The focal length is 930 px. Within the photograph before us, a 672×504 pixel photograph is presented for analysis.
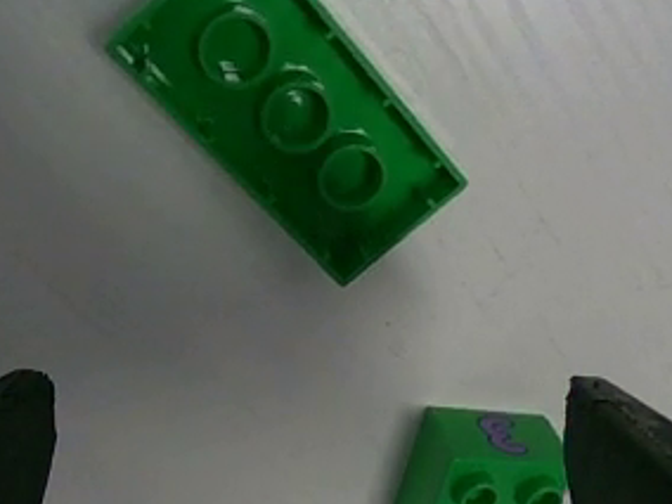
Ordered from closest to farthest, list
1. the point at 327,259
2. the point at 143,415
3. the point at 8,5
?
the point at 8,5
the point at 327,259
the point at 143,415

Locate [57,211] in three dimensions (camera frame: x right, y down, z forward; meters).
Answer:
(-0.052, -0.007, 0.175)

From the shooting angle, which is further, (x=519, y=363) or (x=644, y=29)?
(x=519, y=363)

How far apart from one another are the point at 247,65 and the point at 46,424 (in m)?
0.069

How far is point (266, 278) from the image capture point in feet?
0.627

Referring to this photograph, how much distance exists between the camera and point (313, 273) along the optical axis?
0.193 m

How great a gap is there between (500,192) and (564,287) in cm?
3.0

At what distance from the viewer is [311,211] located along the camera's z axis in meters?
0.176

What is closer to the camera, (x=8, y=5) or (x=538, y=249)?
(x=8, y=5)

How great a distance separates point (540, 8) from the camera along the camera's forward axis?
17.7 cm

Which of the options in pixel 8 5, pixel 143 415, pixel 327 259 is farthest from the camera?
pixel 143 415

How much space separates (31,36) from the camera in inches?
6.31

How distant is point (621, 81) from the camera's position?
0.188 meters

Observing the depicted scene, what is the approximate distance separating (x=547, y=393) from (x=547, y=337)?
1.6 cm

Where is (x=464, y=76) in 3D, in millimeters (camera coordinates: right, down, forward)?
(25, -34, 180)

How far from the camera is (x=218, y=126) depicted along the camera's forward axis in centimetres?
16.4

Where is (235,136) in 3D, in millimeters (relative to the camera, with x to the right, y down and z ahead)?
(-18, -20, 166)

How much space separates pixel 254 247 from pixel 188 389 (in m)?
0.036

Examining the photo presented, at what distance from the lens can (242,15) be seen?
154mm

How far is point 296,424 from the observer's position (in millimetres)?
210

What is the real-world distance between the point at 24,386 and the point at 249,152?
58 millimetres

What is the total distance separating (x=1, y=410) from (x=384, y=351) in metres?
0.097

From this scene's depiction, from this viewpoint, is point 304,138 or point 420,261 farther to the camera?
point 420,261
